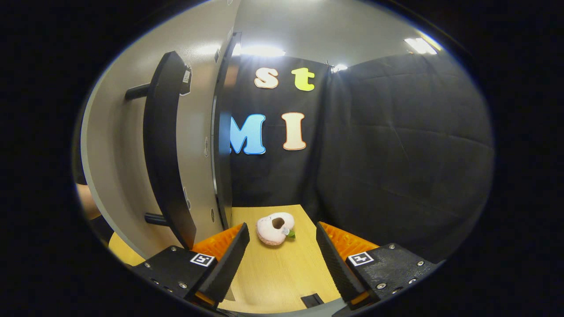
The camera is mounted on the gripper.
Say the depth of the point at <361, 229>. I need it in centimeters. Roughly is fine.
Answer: about 64 centimeters
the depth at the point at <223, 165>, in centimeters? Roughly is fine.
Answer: about 41 centimeters
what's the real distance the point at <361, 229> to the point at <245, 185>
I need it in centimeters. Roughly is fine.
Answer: about 79 centimeters
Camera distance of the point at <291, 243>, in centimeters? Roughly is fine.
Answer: about 50 centimeters
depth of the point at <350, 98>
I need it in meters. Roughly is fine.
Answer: about 0.76 meters
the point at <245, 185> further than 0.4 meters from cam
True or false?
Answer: true
